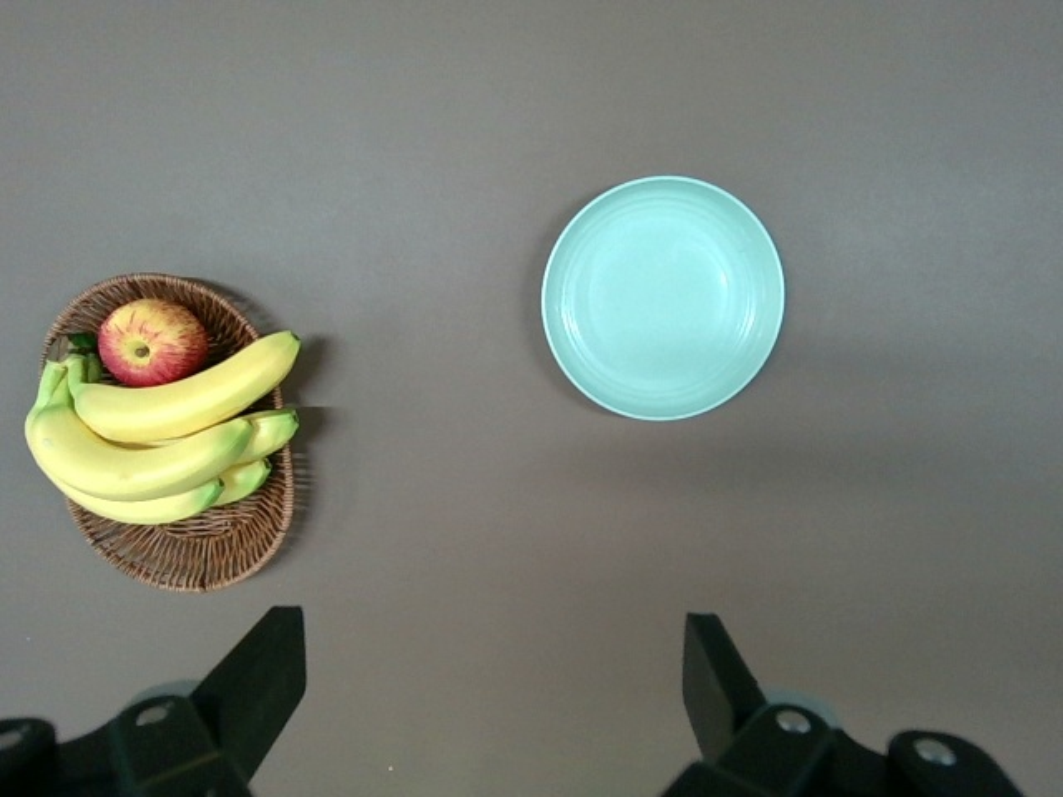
Toward which side of the frame must the brown wicker basket at <208, 552> be moved to get to the pale mint-green glossy plate at <661, 283>? Select left or right.
A) left
B) right
Answer: B
Is a gripper opening of 10 centimeters too small to fit around the pale mint-green glossy plate at <661, 283>?
A) No
B) Yes
Answer: B
